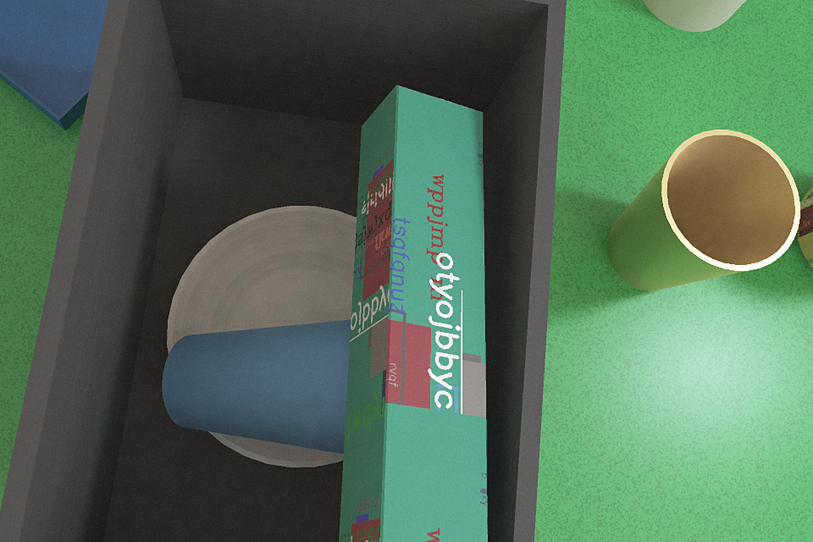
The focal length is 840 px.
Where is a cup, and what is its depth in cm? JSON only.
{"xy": [710, 211], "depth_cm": 52.2}
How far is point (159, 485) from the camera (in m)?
0.472
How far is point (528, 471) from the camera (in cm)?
33.7
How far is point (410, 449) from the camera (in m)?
0.325
